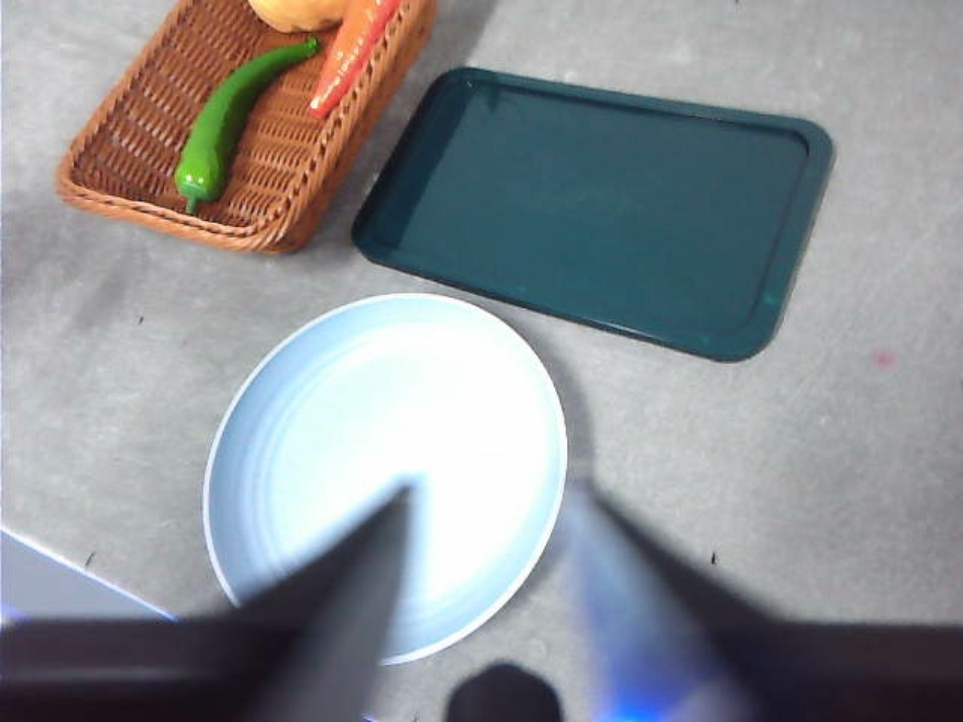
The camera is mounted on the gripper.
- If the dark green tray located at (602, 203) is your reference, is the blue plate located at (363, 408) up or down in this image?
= down
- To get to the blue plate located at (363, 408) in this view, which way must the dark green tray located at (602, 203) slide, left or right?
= left
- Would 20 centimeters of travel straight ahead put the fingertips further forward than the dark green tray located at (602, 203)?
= No.
